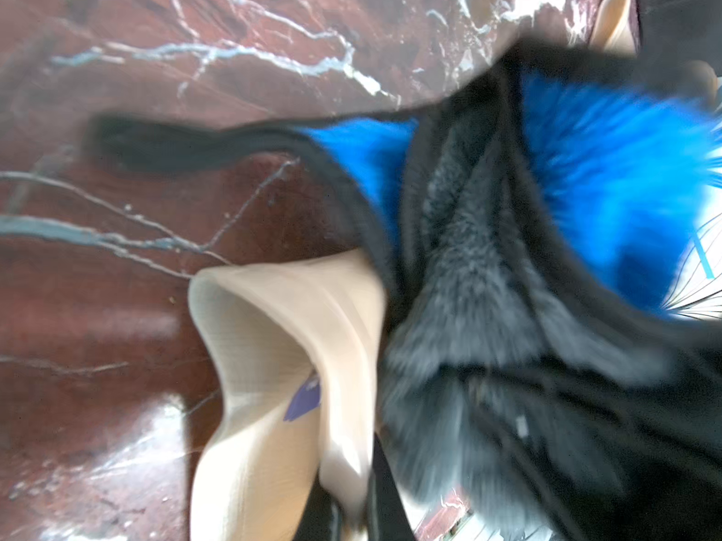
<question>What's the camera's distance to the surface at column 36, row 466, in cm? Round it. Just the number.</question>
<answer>8</answer>
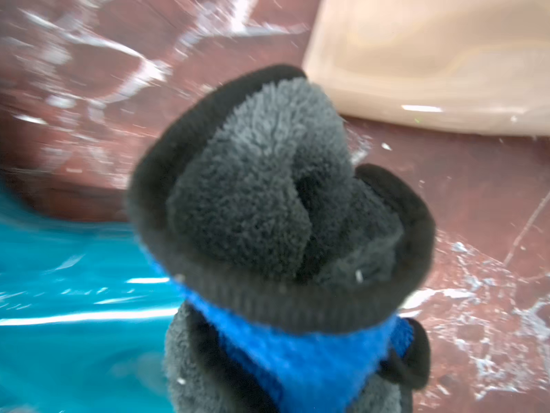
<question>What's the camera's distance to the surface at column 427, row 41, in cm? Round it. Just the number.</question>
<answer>13</answer>
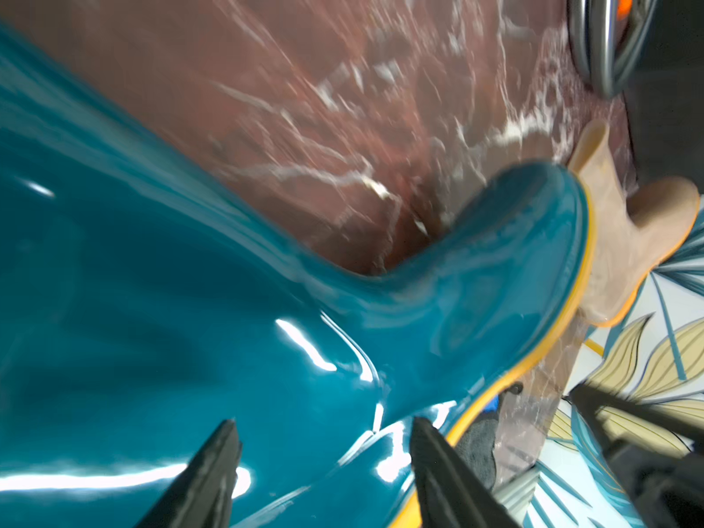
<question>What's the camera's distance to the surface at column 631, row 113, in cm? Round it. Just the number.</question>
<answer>45</answer>
